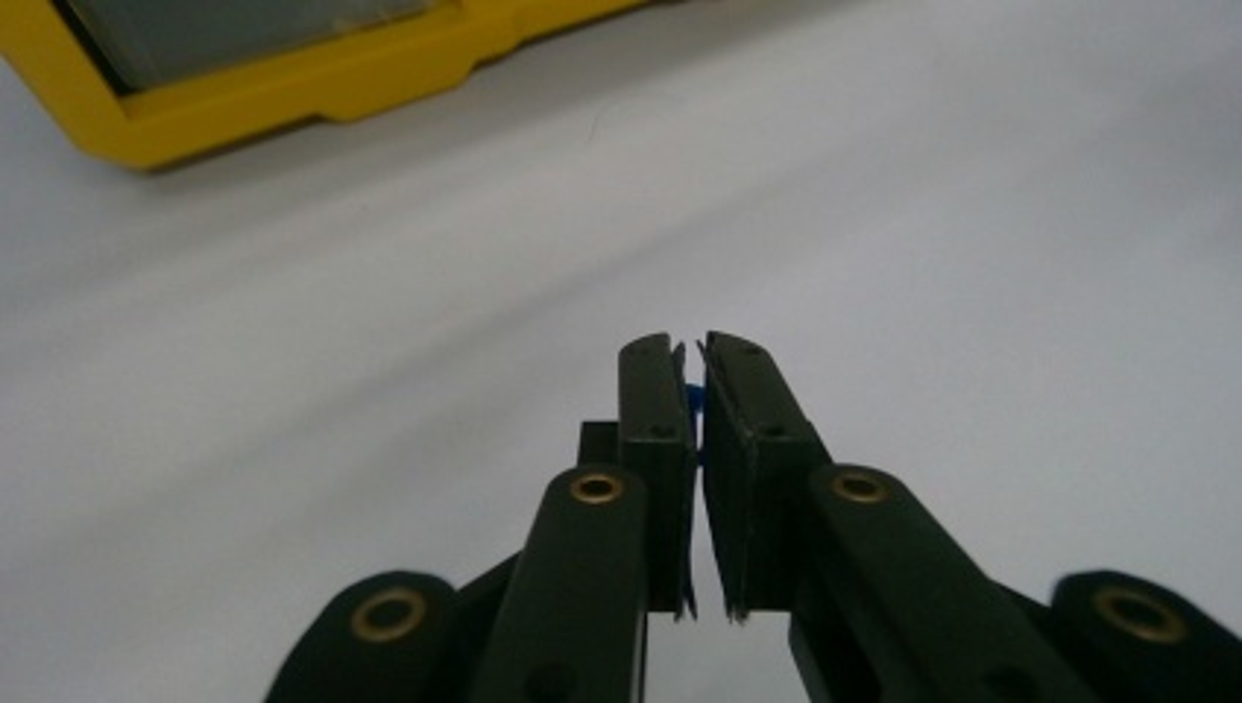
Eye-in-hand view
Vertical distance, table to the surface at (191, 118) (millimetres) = 20
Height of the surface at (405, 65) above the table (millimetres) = 16
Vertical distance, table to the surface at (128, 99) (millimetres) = 26
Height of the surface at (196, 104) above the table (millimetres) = 24
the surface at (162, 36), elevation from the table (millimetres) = 40
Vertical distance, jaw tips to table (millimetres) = 56
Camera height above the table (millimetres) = 152
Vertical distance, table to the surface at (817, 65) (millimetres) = 0
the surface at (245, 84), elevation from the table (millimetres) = 24
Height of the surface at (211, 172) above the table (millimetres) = 0
